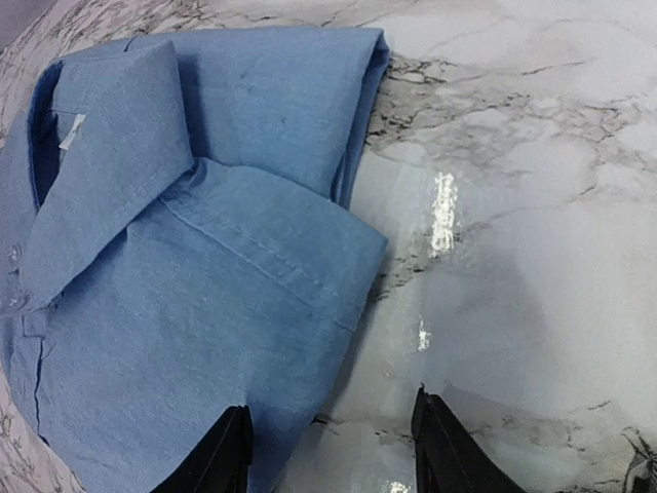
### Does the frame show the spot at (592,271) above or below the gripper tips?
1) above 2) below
1

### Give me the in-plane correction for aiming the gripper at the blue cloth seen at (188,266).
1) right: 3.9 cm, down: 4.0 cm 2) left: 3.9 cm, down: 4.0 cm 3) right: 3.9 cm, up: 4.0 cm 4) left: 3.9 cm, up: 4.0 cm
4

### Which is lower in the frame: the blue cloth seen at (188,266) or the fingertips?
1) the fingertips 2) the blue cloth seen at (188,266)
1

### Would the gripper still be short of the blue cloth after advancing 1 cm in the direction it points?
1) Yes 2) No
1

